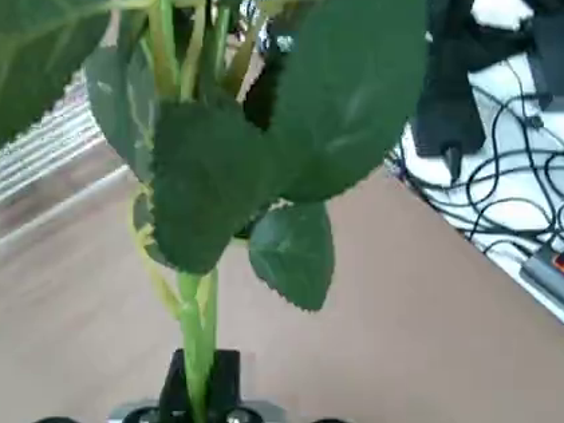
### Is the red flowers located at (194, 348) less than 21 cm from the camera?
yes

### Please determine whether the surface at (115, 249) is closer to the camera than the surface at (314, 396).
no

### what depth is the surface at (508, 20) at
81.8 cm

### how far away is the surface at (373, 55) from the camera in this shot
9.1 cm

